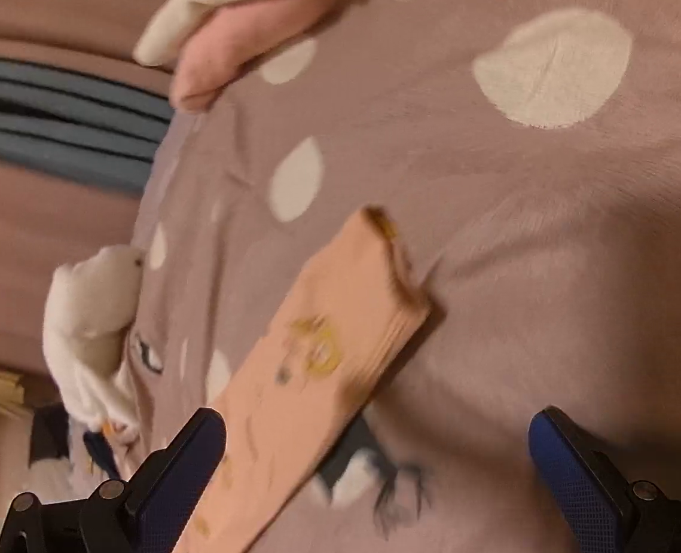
> Is the camera closer to point <100, 380> than to point <385, 489>?
[a] No
[b] Yes
[a] No
> closer to camera: point <544, 81> or point <401, 102>?
[a] point <401, 102>
[b] point <544, 81>
[b] point <544, 81>
> How far from the camera would you say point <565, 183> is?
[a] 9.5 centimeters
[b] 20.0 centimeters
[a] 9.5 centimeters
> How far away from the viewer does point <467, 71> sit?
[a] 14.0 centimeters
[b] 9.2 centimeters
[a] 14.0 centimeters
> Point <271, 179> — depth?
[a] 15.9 centimeters
[b] 29.6 centimeters
[b] 29.6 centimeters
> How much distance lies between point <100, 380> and point <565, 183>, point to point?
[a] 16.9 centimeters
[b] 71.9 centimeters
[c] 34.9 centimeters
[b] 71.9 centimeters
